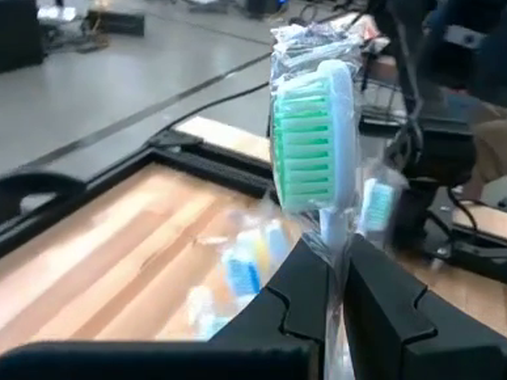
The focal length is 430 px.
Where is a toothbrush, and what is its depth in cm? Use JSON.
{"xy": [315, 130], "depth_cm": 8.6}
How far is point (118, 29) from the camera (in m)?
4.231
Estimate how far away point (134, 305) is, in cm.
39.9
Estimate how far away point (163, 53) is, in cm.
404.8
